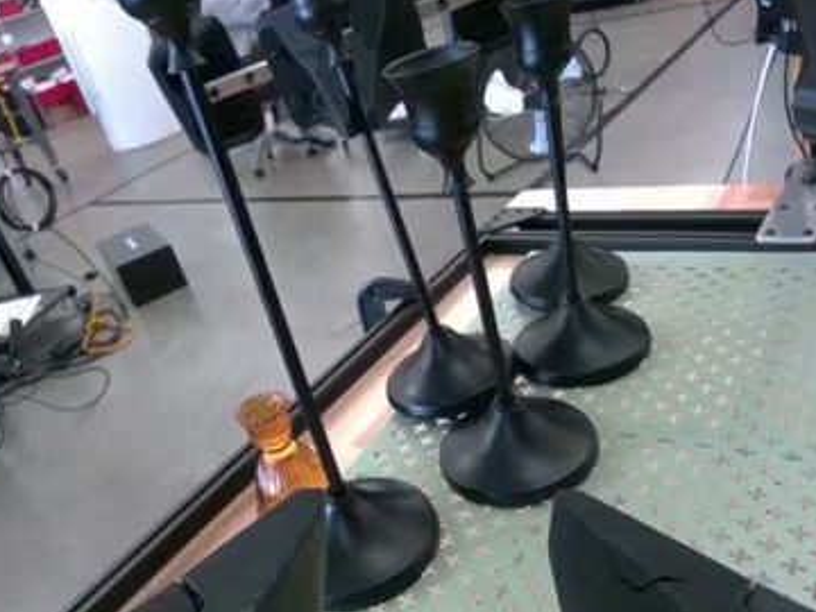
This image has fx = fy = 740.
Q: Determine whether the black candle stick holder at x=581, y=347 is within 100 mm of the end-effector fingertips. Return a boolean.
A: false
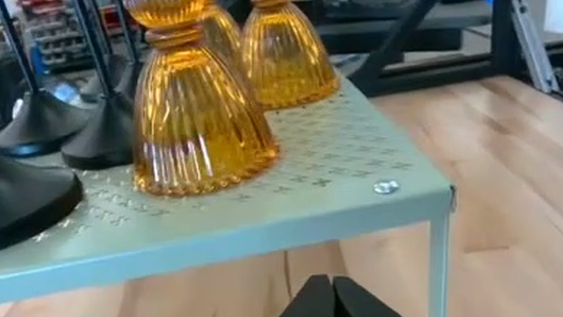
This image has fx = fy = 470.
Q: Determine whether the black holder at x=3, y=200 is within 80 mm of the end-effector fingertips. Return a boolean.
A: false
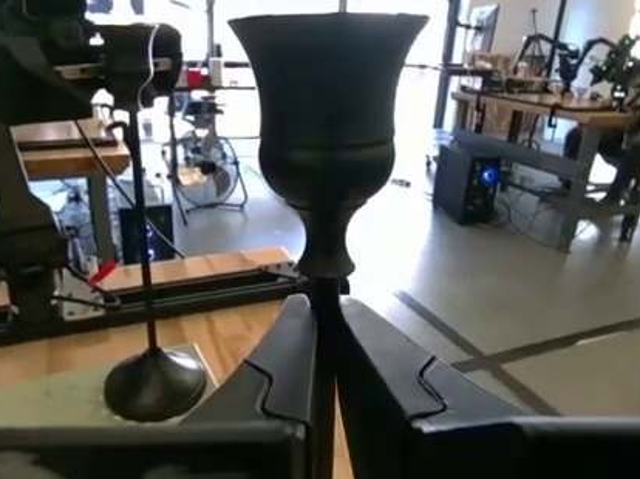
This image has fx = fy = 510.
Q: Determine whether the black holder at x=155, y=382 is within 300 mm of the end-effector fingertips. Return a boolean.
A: true
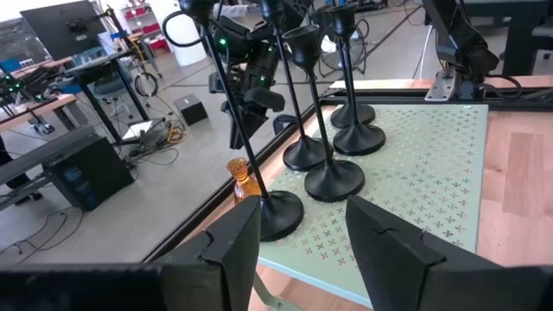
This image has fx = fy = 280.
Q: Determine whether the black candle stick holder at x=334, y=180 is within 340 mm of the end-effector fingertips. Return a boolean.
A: true
